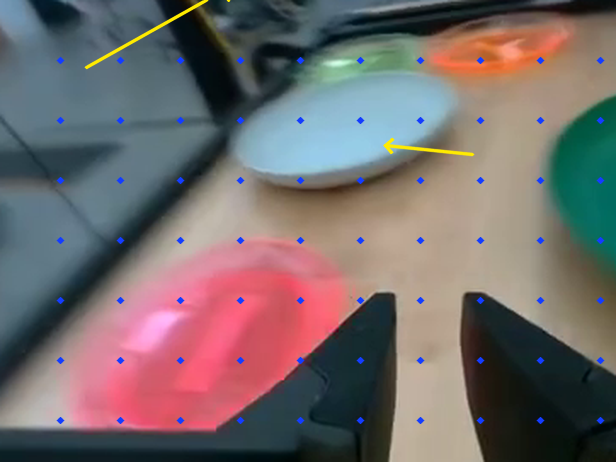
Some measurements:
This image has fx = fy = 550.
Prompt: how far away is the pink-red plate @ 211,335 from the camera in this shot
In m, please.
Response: Close to 0.329 m.

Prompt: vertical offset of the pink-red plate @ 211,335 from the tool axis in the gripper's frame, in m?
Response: Looks like 0.117 m down.

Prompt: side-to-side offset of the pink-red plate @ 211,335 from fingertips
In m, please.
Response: My estimate is 0.114 m left.

